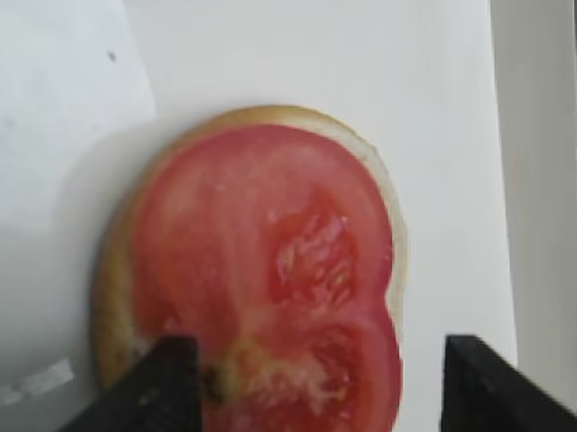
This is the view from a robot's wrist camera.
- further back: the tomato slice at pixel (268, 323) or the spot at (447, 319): the spot at (447, 319)
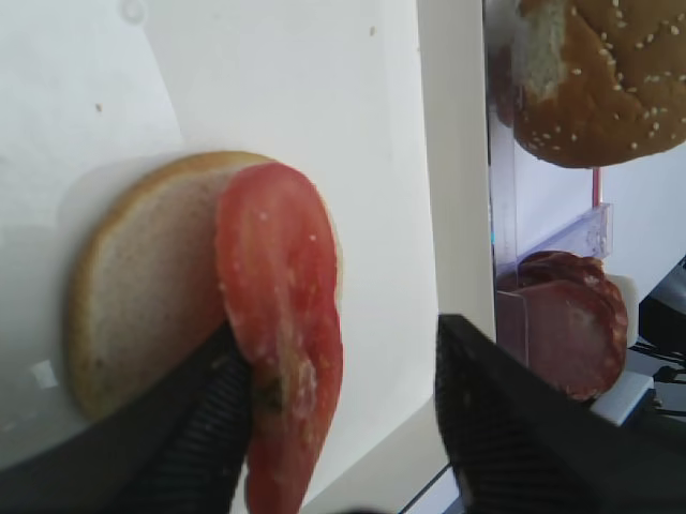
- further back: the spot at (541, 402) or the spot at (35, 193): the spot at (35, 193)
